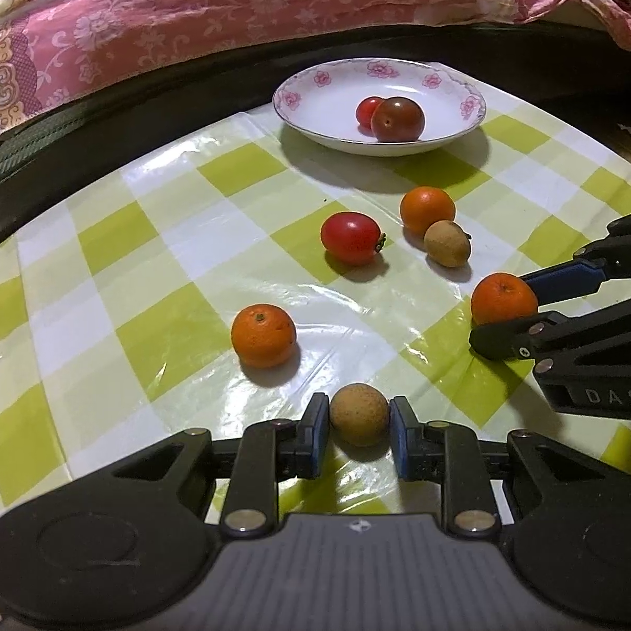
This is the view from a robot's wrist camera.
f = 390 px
will need to grip the red tomato, how wide is it
Roughly is fine.

3 centimetres

Between the white flowered plate and the round tan longan, which is further from where the shot was taken?

The white flowered plate

How far away does the red tomato sit from the point where this was shot? Roughly is fine.

21 centimetres

